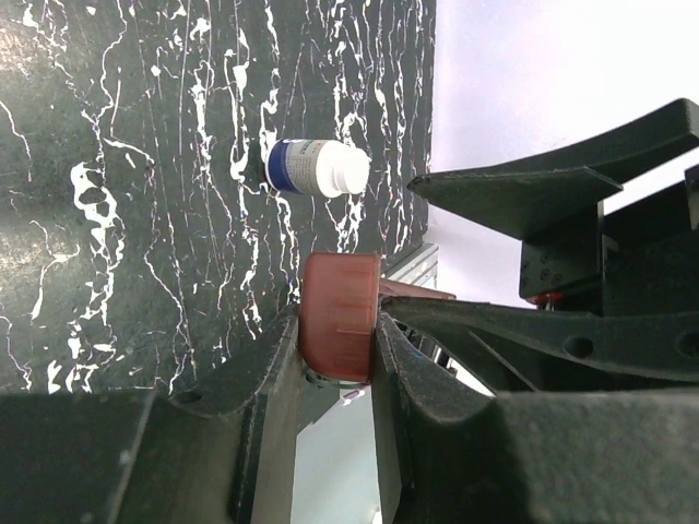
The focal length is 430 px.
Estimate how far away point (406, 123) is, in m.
0.631
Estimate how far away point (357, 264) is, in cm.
12.7
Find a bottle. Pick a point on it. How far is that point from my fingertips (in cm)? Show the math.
Where the fingertips would meet: pixel (336, 317), depth ≈ 14.9 cm
Bottle: pixel (321, 168), depth ≈ 36.5 cm
Ahead = object depth - fingertip depth = 36.5 - 14.9 = 21.6 cm
Right of the fingertips ≈ -1.5 cm
Down from the fingertips ≈ -10.1 cm
Distance = √(ahead² + right² + down²) = √(21.6² + (-1.5)² + (-10.1)²) = 23.9 cm
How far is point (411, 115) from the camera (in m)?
0.640
